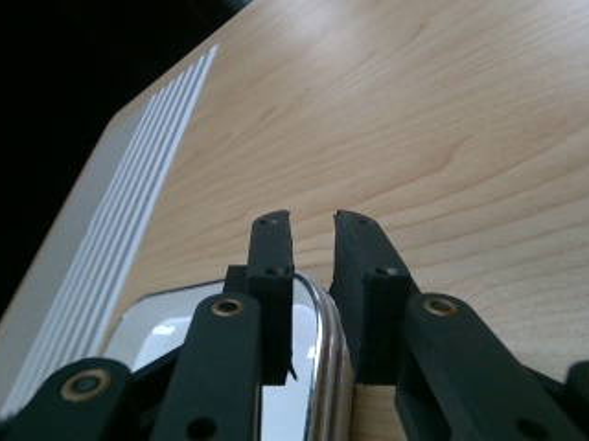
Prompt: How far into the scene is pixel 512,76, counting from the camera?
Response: Depth: 17.0 cm.

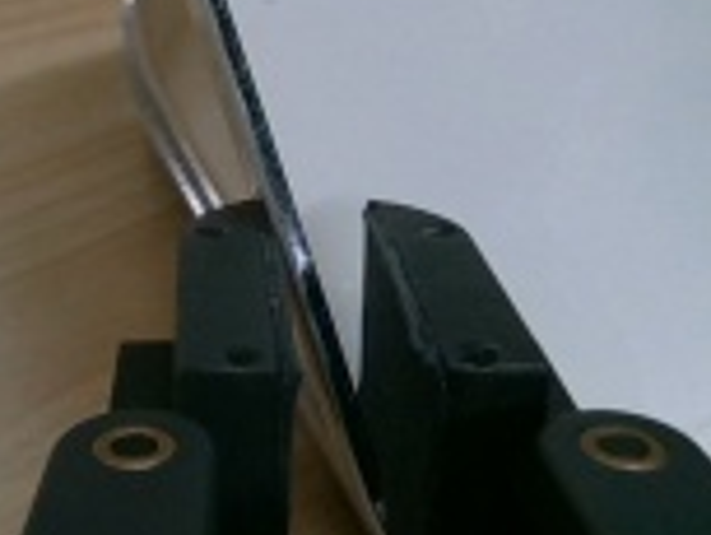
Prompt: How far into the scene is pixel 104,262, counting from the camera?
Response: Depth: 16.2 cm.

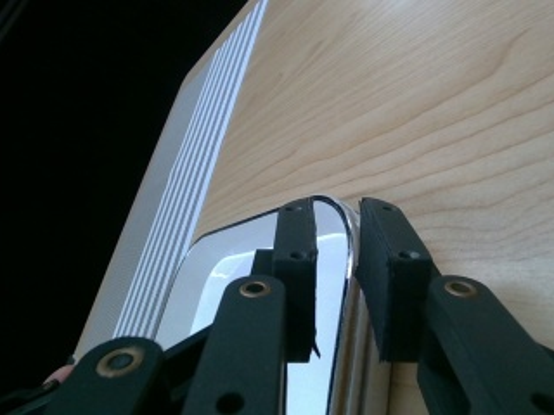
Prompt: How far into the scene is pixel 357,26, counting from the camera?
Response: Depth: 23.5 cm.

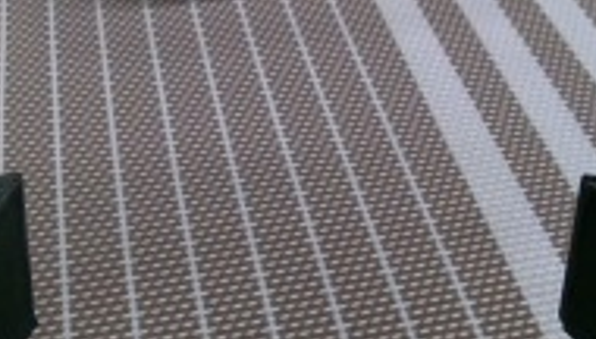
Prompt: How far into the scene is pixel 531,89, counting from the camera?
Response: Depth: 17.6 cm.

